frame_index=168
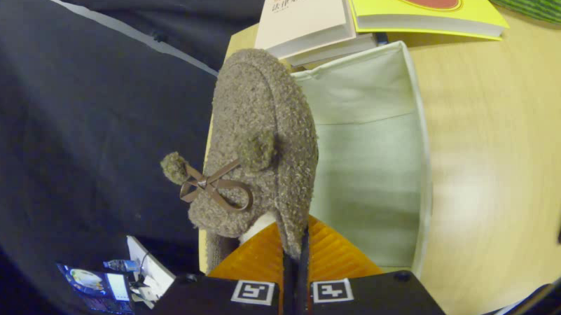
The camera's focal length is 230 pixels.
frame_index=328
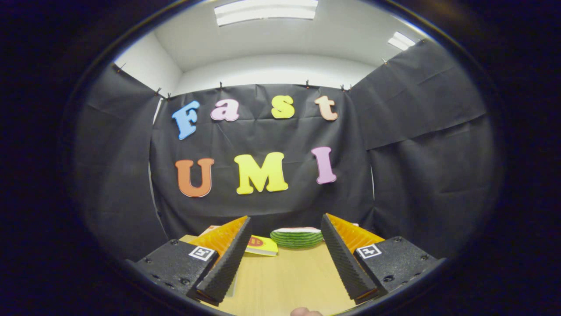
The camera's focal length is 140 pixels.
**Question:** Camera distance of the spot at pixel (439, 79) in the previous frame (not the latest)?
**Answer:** 28.0 centimetres

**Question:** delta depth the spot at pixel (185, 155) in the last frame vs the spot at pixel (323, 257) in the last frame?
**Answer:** 40.5 centimetres

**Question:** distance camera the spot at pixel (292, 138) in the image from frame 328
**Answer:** 107.3 centimetres

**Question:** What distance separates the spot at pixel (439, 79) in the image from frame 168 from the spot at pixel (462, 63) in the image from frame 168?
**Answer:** 5.8 centimetres

